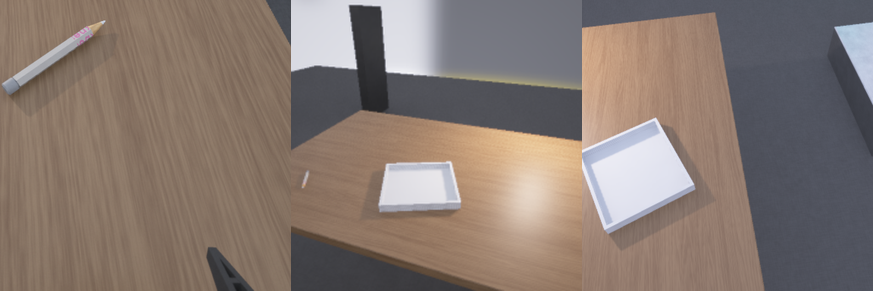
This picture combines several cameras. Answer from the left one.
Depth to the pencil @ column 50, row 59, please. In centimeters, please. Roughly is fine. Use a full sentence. The distance between the camera and the pencil @ column 50, row 59 comes out to 24 centimeters.
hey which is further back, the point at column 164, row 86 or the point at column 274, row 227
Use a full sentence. Checking the point at column 164, row 86 against the point at column 274, row 227, the farther from the camera turns out to be the point at column 164, row 86.
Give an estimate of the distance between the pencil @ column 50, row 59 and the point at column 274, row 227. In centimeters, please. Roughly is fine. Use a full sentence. Measured point to point, the pencil @ column 50, row 59 and the point at column 274, row 227 are 19 centimeters apart.
